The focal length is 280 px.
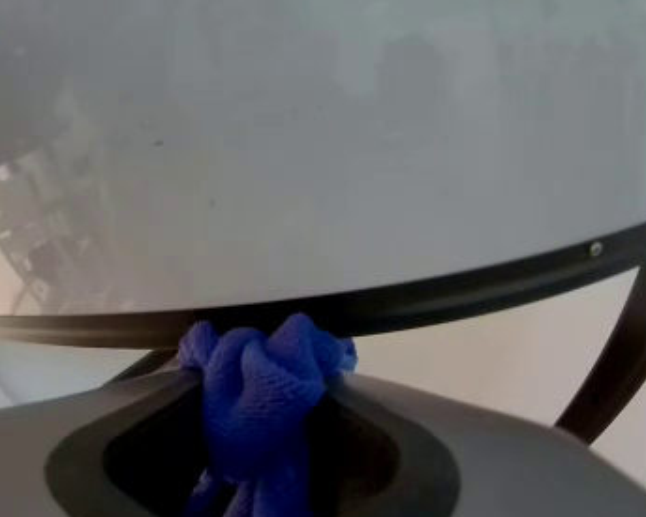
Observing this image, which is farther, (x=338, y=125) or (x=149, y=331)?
(x=149, y=331)

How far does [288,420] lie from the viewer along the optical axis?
0.082 metres

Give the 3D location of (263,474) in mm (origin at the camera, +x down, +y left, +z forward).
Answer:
(74, 16, 85)

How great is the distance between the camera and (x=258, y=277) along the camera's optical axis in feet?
0.302

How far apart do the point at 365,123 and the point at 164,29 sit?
0.058 m

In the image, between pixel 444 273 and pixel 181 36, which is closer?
pixel 181 36

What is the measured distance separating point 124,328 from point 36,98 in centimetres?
9.7

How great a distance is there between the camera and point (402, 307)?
98 mm

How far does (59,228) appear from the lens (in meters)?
0.077

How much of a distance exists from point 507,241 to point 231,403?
4.04 inches

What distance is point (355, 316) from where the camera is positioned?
104mm

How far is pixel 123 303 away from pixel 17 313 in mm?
87

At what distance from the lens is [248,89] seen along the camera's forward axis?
0.201 feet

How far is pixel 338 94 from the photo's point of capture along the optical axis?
0.064 meters

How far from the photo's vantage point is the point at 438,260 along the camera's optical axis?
0.302ft

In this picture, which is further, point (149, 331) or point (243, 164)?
point (149, 331)

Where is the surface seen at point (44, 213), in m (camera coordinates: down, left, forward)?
(-0.014, 0.103, 0.073)

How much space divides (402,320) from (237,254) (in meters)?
0.063

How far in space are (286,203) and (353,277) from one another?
0.033m

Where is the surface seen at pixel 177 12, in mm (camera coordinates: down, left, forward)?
(-61, 33, 48)

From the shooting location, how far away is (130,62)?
0.053 m
